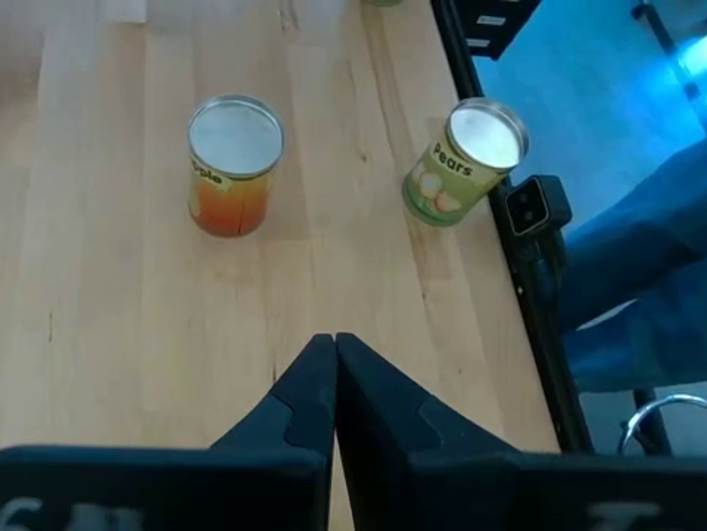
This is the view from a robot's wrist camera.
Looking at the image, does the orange can @ [234, 164] sit to the right of the end effector?
=> nope
Say the depth of the orange can @ [234, 164]. No need to be exact.
=> Its depth is about 32 centimetres.
